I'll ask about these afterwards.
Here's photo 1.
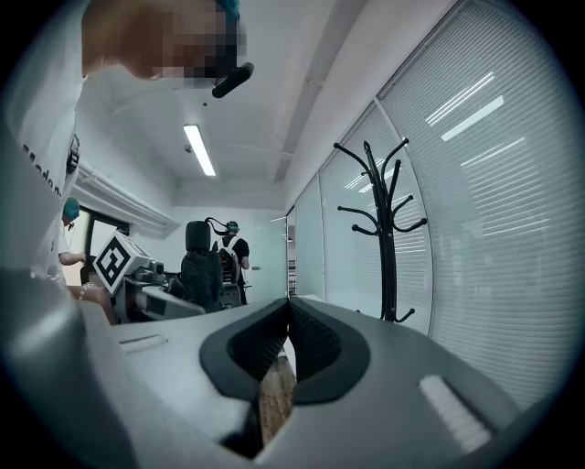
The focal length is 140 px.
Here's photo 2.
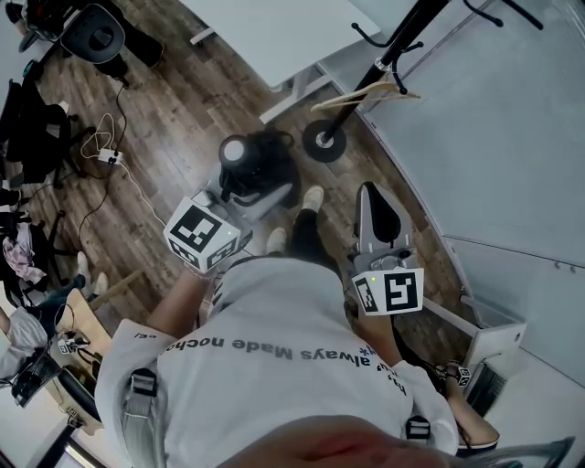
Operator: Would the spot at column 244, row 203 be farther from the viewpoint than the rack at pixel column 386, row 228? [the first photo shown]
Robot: Yes
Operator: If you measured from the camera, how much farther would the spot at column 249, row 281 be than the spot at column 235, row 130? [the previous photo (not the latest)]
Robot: The gap is 1.13m.
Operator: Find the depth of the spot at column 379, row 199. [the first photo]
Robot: Somewhere near 0.56m.
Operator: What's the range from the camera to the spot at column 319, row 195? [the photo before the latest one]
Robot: Roughly 2.21m.
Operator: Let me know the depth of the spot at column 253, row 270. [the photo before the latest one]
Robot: Close to 3.86m.
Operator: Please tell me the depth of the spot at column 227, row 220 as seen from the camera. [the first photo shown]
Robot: The depth is 4.04m.
